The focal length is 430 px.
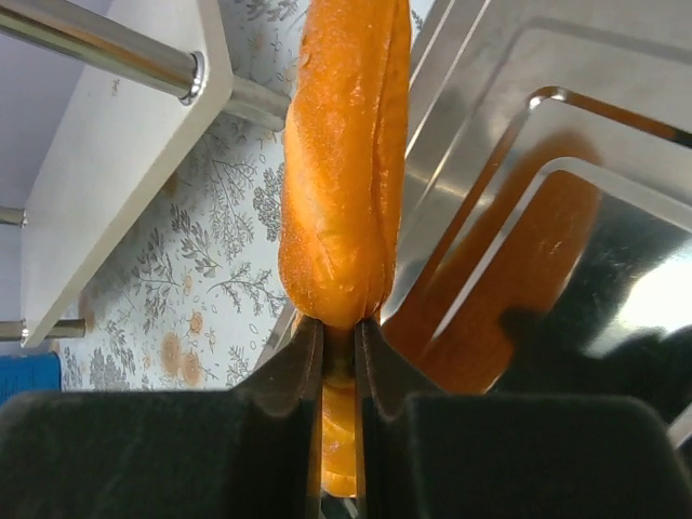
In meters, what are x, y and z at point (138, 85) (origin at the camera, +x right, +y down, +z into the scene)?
(-0.149, -0.128, 0.303)

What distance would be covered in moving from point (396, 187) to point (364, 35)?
40 mm

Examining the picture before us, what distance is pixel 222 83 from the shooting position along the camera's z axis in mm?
235

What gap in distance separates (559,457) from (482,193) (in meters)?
0.17

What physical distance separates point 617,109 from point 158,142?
0.25m

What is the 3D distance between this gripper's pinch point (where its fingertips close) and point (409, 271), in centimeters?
6.8

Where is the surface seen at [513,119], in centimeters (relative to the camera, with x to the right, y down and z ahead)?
(6.9, -6.0, 17.6)

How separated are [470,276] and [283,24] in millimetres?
228

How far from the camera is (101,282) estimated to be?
52.8 centimetres

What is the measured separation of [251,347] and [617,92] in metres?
0.25

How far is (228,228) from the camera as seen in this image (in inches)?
12.91

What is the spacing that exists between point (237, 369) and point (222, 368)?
0.02 metres

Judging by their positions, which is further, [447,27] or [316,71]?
[447,27]

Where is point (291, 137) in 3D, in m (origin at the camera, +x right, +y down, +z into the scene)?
(-0.015, -0.036, 0.119)

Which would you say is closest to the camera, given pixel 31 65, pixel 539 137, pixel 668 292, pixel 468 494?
pixel 468 494

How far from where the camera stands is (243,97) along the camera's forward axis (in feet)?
0.84

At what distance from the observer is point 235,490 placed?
0.126 feet

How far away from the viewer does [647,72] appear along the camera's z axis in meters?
0.14

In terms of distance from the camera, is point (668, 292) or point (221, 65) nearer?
point (668, 292)

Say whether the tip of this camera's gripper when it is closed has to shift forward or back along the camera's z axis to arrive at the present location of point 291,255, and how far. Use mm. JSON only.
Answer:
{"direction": "back", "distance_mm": 24}

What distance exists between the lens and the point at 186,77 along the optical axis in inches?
9.11

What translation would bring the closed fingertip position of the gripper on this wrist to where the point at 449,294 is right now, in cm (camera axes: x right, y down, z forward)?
(4.8, -0.5, 4.3)

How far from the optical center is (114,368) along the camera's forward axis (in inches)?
18.85

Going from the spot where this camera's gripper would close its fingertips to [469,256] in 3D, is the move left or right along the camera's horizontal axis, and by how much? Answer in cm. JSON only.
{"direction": "right", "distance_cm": 5.5}

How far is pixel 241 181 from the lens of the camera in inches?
12.56

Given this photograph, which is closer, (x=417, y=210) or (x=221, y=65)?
(x=417, y=210)

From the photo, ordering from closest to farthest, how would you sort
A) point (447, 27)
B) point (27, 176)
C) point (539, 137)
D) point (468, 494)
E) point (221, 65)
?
point (468, 494) → point (539, 137) → point (447, 27) → point (221, 65) → point (27, 176)
